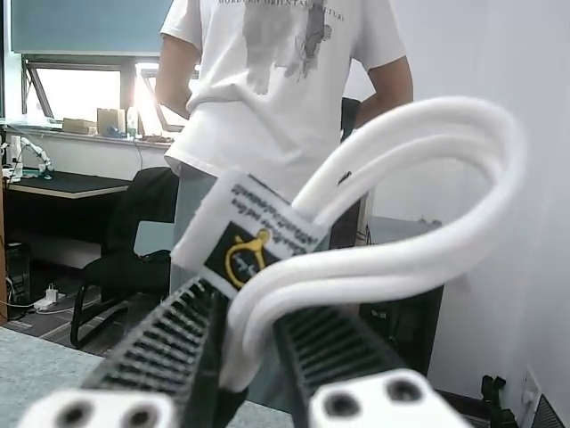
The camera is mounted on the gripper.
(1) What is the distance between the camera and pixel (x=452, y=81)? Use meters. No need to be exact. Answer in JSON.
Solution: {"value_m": 1.6}
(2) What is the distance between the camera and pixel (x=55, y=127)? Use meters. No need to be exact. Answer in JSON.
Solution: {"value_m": 2.4}
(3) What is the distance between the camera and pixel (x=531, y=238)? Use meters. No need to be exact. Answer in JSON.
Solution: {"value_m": 1.4}
